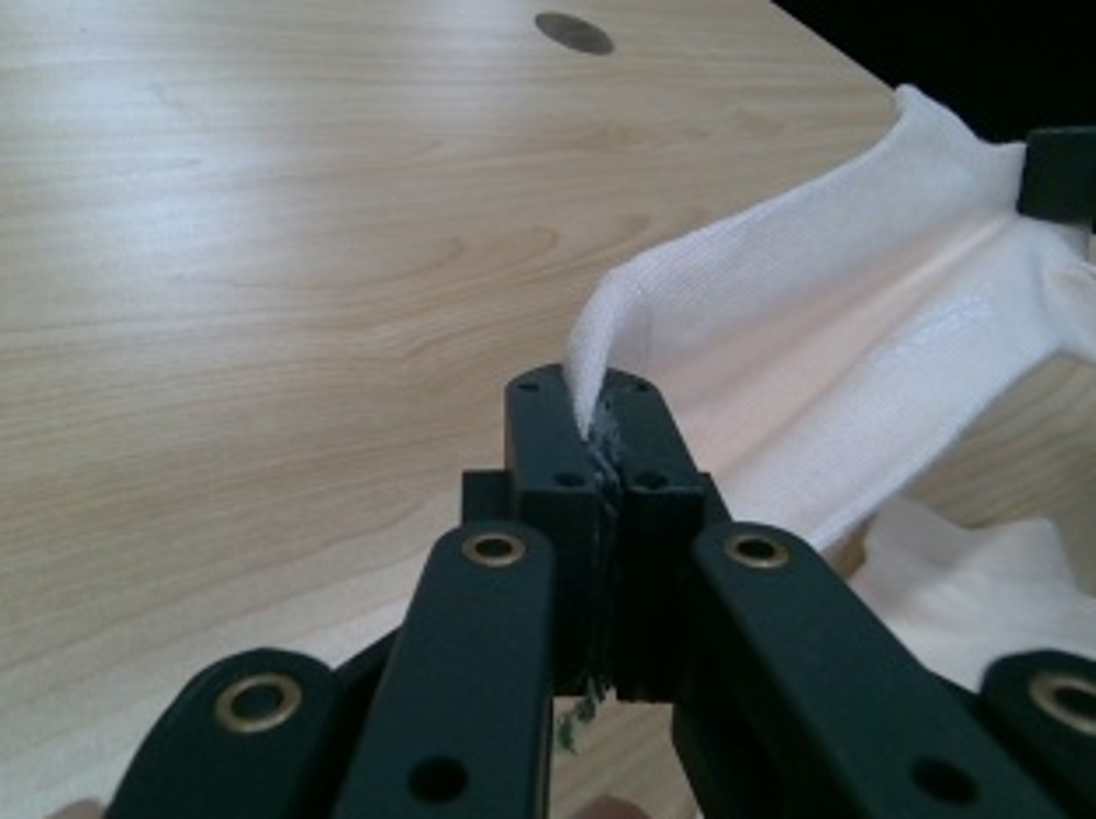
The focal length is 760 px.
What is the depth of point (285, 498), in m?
0.182
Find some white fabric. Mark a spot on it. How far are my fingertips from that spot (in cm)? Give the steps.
Where the fingertips would meet: pixel (569, 463), depth: about 11.2 cm
White fabric: pixel (831, 323), depth: about 16.1 cm
Forward = object depth - fingertip depth = 16.1 - 11.2 = 4.9 cm
Right of the fingertips: about 6.0 cm
Down from the fingertips: about -2.7 cm
Distance = sqrt(forward^2 + right^2 + down^2) = sqrt(4.9^2 + 6.0^2 + (-2.7)^2) = 8.2 cm
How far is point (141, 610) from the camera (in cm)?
15.5
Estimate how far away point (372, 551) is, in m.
0.180
